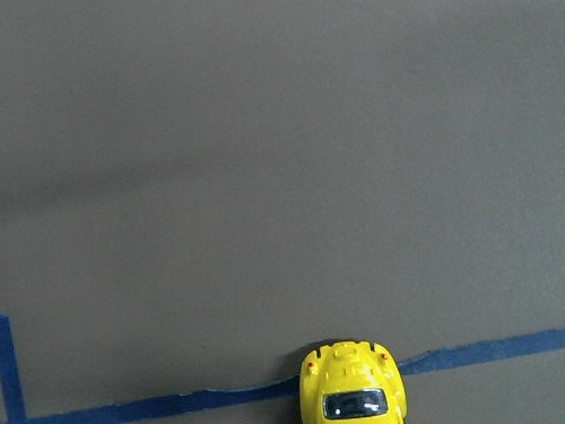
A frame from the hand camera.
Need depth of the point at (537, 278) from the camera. 24.4 centimeters
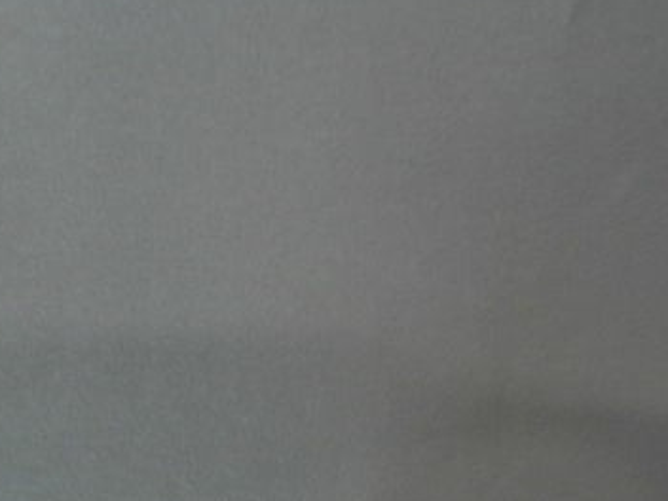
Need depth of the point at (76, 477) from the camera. 16.7 centimeters
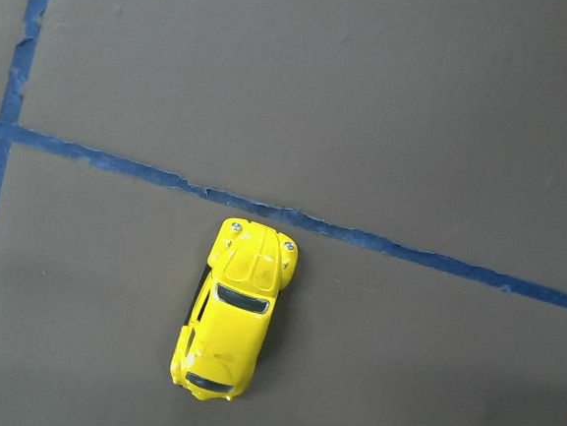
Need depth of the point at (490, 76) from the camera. 27.3 centimeters
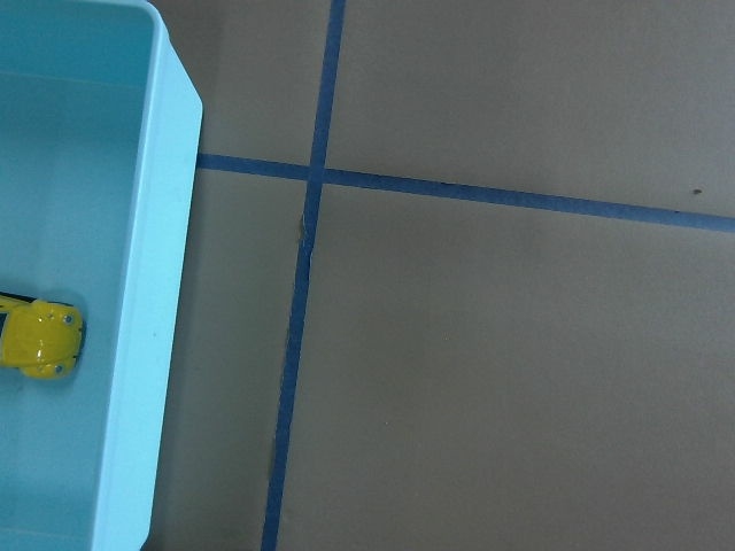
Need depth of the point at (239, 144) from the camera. 36.1 centimeters
